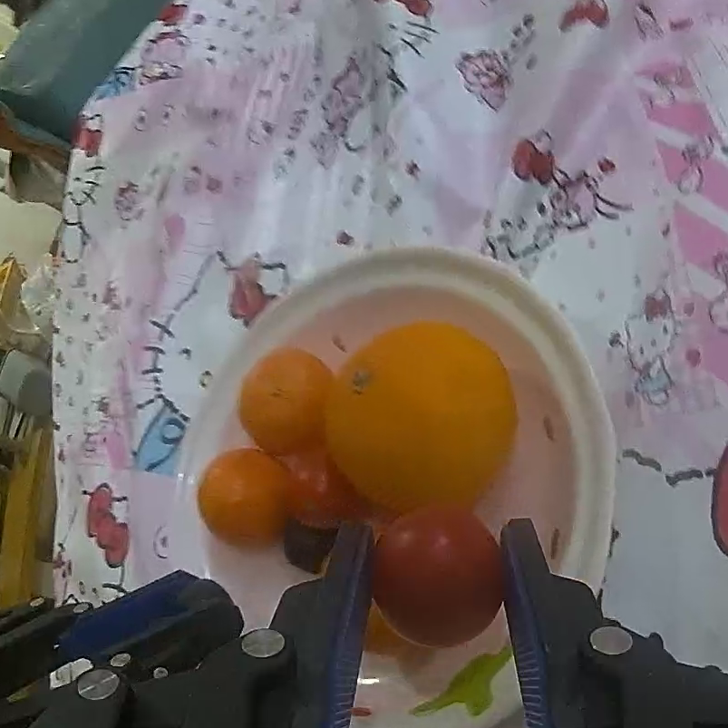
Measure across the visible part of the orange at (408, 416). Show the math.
Physical span ≈ 6.0 cm
Opposite edges: (326, 426), (515, 405)
Span in the image = √((515 - 326)² + (426 - 405)²) = 190 px
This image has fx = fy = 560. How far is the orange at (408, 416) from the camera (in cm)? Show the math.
Distance = focal length · physical span / span in the image = 560 · 6.0 / 190 = 17.7 cm
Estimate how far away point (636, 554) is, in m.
0.148
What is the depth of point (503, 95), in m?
0.246
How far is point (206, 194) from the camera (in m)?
0.333
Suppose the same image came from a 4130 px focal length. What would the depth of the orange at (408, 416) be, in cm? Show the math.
Distance = focal length · physical span / span in the image = 4130 · 6.0 / 190 = 130.4 cm
